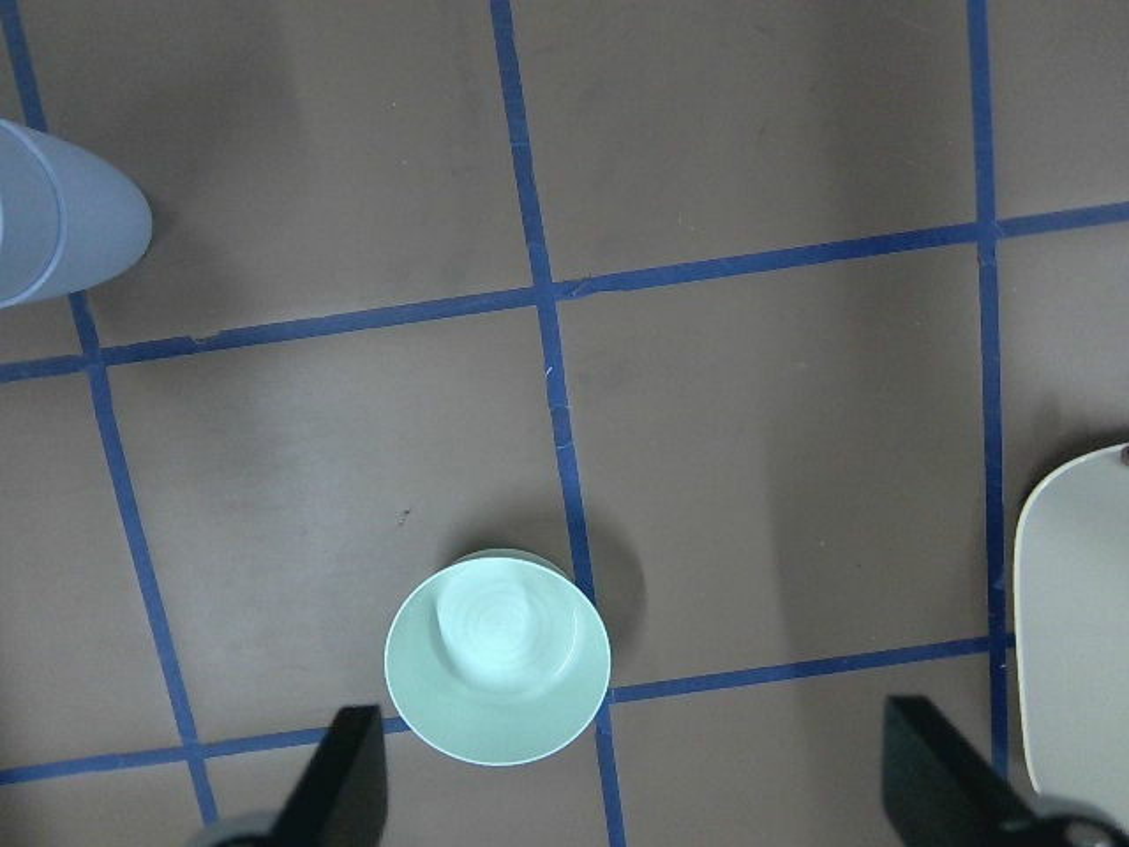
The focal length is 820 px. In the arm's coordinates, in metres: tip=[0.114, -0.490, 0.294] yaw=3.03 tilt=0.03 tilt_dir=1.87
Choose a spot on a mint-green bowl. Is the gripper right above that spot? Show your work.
Mint-green bowl: pixel (496, 652)
Where the gripper would land: (584, 453)
Gap right in the picture ≈ -0.053 m
Gap up in the picture ≈ -0.117 m
Picture right, in the arm's axes = (cos(yaw), sin(yaw)) = (cos(3.03), sin(3.03)) = (-0.994, 0.111)
Picture up, in the arm's axes = (-sin(yaw), cos(yaw)) = (-0.111, -0.994)
Move = gap right · picture right + gap up · picture up = -0.053 · (-0.994, 0.111) + (-0.117) · (-0.111, -0.994) = (0.066, 0.110) m
Target = tip + move = (0.114, -0.490) + (0.066, 0.110) = (0.180, -0.380) m
Distance to move = √(0.066² + 0.110²) = 0.128 m
Lined up (within 0.02 m)? 0.128 ≥ 0.02, so no
